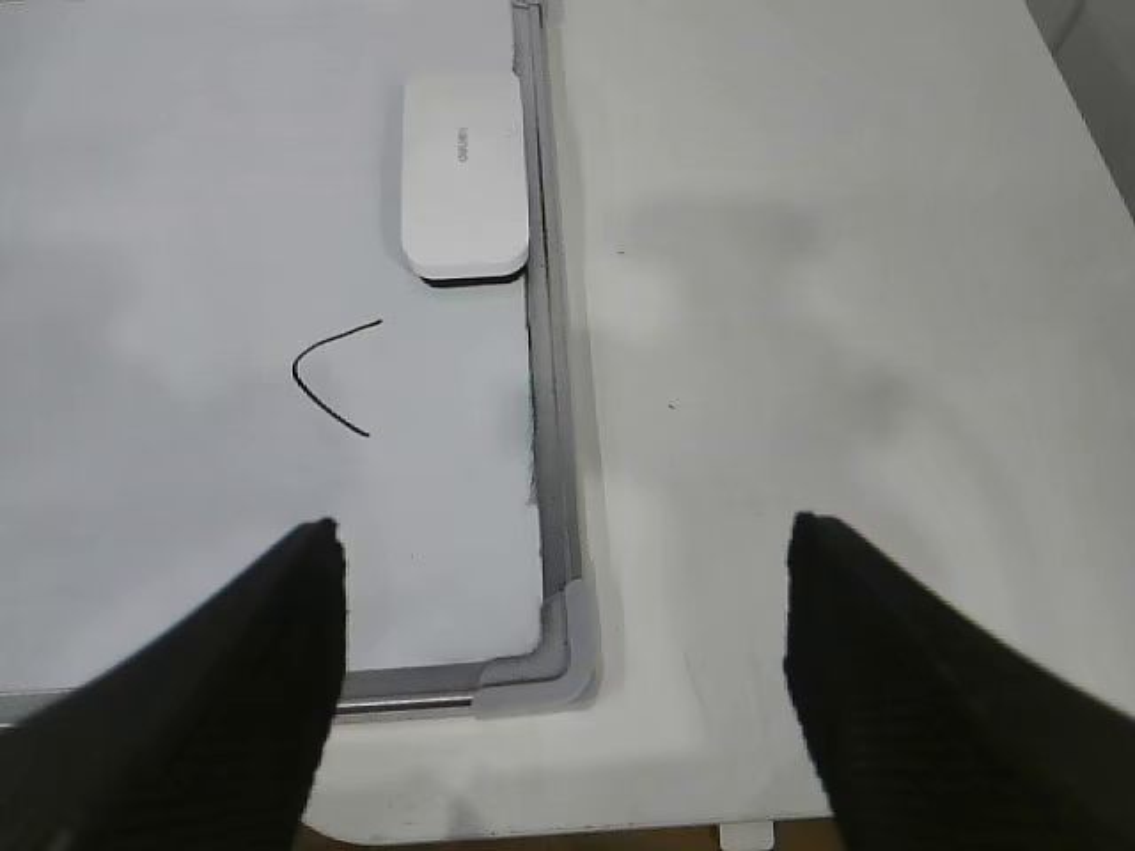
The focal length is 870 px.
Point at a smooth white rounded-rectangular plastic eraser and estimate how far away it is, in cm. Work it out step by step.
Position in the image: (463, 119)
Endpoints: (403, 179), (525, 179)
Size in the image = 525 - 403 = 122 px
Actual size ≈ 6.0 cm
Depth = focal length · actual size / size in the image = 870 · 6.0 / 122 = 42.8 cm
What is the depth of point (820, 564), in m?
0.107
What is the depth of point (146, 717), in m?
0.073
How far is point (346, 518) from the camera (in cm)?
37.1
